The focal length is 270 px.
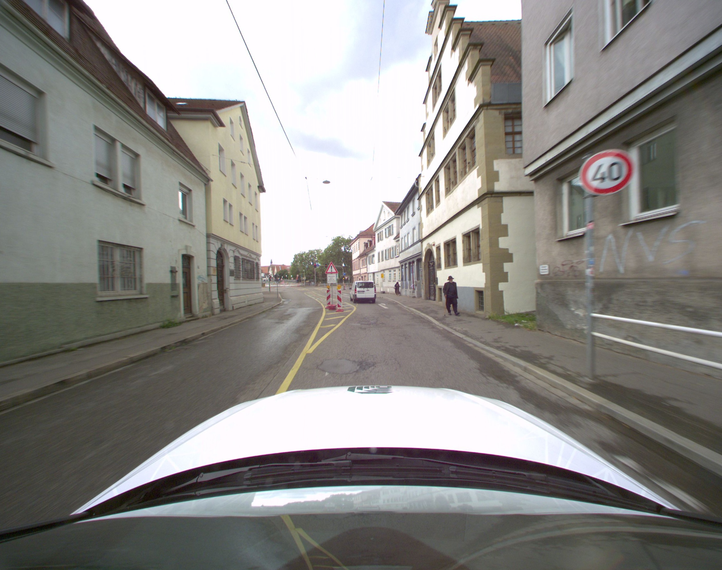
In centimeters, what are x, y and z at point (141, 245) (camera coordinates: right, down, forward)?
(-773, -130, 928)

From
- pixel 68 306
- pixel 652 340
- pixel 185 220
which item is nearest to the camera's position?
pixel 652 340

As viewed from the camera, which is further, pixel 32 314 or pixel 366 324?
pixel 366 324

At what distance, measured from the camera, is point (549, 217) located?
22.4 feet

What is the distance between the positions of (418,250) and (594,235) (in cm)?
1764

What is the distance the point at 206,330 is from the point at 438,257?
13.2m

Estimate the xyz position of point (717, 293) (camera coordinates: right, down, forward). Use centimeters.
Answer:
(460, 13, 354)

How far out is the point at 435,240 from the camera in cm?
1730

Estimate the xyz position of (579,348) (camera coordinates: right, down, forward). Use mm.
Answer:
(4375, 1307, 5529)

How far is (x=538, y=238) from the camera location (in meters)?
7.27

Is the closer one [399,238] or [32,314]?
[32,314]

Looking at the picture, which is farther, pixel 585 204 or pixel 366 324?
pixel 366 324

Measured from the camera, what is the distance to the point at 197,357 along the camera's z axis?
622 cm

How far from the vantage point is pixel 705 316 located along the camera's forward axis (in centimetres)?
368

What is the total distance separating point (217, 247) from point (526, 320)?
15867 millimetres

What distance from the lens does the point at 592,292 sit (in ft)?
18.0

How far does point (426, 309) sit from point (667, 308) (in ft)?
35.5

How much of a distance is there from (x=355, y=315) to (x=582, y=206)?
33.2 feet

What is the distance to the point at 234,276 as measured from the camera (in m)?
18.9

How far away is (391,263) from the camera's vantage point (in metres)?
37.6

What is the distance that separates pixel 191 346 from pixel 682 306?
34.0 ft

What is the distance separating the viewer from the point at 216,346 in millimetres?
7334

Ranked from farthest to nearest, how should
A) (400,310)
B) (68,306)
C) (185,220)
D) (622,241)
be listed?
(400,310), (185,220), (68,306), (622,241)
